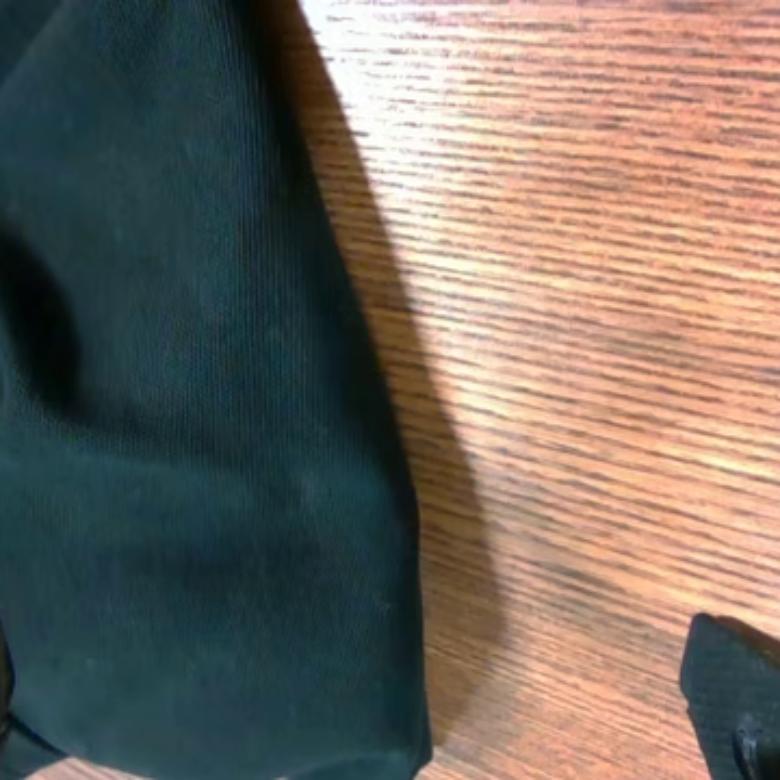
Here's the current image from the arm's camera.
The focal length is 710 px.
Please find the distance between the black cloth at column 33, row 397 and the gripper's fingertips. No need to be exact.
That's about 10 cm.
